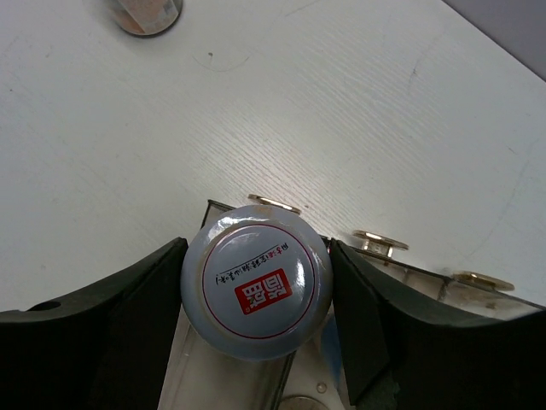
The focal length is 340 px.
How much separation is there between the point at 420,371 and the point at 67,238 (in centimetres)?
29.1

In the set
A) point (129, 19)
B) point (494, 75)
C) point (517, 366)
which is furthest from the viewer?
point (494, 75)

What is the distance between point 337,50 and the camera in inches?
11.21

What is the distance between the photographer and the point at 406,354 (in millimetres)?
66

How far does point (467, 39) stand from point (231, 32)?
20.4 centimetres

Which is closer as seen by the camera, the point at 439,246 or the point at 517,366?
the point at 517,366

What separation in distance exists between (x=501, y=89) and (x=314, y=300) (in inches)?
10.69

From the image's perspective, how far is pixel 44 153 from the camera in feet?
0.919

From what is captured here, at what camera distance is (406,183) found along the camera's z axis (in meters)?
0.276

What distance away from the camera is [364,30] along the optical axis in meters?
0.286

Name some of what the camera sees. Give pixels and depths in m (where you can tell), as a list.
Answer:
- held jar (256, 286): 0.129 m
- clear tray (378, 260)

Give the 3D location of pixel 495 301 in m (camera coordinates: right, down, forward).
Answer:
(0.158, 0.065, 0.235)

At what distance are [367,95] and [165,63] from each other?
175 mm

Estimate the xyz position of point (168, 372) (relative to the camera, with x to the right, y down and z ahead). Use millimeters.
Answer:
(-84, 130, 266)

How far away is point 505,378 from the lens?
0.043 metres

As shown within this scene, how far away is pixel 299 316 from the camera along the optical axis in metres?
0.129

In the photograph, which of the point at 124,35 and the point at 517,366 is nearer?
the point at 517,366

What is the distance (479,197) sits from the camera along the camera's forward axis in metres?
0.275
